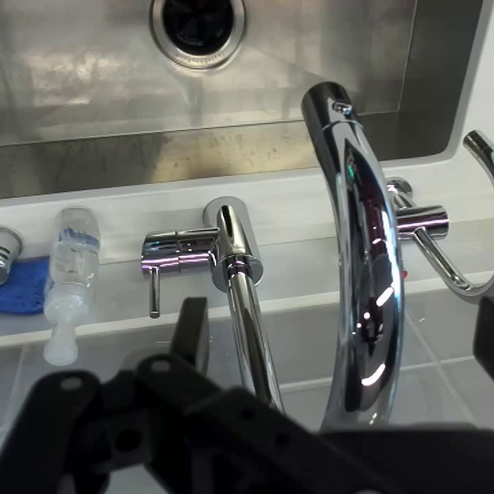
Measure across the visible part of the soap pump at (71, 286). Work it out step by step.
Actual span ≈ 4.8 cm
Edges: (46, 283), (94, 290)
Span in the image = sqrt((94 - 46)^2 + (290 - 283)^2) = 49 px
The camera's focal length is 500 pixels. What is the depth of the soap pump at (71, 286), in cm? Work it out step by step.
Distance from the camera = focal length * actual span / span in the image = 500 * 4.8 / 49 = 49.0 cm
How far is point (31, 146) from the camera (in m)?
0.670
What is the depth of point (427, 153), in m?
0.629
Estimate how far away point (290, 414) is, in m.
0.453
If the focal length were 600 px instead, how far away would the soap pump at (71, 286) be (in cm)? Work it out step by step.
Distance from the camera = focal length * actual span / span in the image = 600 * 4.8 / 49 = 58.8 cm
